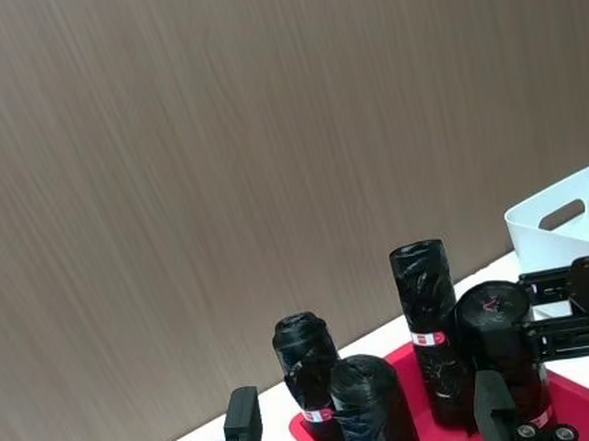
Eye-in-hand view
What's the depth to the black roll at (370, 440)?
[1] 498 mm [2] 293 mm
[2] 293 mm
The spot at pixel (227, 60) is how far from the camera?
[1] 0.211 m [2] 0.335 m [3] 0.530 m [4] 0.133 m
[3] 0.530 m
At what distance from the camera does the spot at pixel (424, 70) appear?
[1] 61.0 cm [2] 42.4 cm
[1] 61.0 cm
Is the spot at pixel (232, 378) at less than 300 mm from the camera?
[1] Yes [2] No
[2] No
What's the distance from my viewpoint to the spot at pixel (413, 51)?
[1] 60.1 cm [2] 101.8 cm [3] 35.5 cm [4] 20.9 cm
[1] 60.1 cm
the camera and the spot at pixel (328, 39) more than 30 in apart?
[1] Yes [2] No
[2] No
